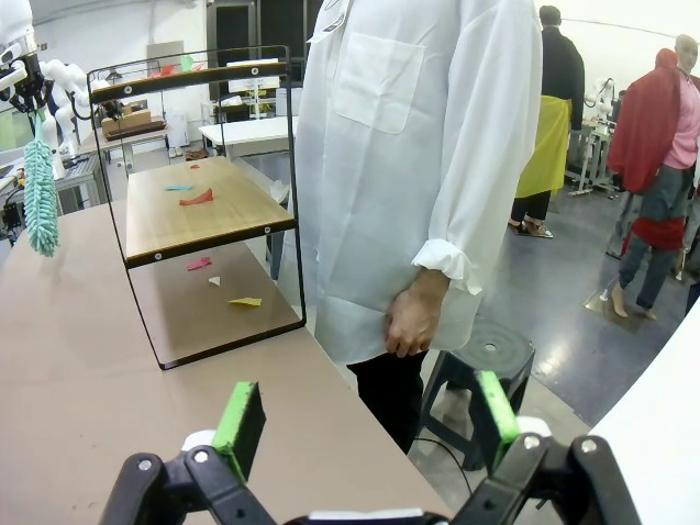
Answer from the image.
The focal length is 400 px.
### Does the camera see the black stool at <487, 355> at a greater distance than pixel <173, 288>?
Yes.

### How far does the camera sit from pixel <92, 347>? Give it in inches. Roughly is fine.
~19 in.

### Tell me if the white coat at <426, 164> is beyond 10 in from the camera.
Yes.

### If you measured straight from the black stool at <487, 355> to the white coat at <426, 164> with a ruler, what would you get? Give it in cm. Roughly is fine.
~78 cm.

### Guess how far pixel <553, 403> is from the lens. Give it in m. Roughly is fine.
~1.40 m.

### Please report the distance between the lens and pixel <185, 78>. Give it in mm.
~337 mm.

